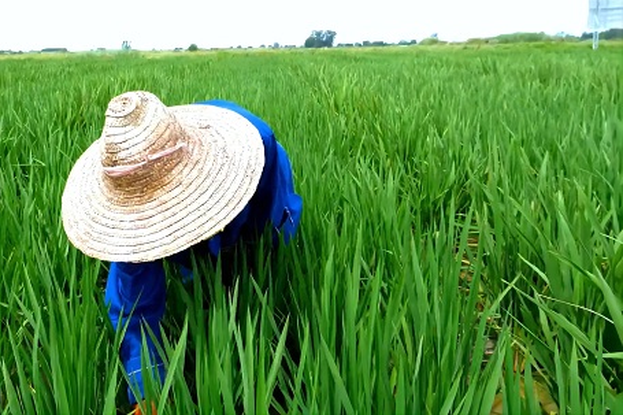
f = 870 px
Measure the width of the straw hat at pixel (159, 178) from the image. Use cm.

44cm

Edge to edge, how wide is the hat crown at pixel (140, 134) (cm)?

18cm

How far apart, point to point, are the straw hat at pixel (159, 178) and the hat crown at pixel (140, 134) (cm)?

10cm

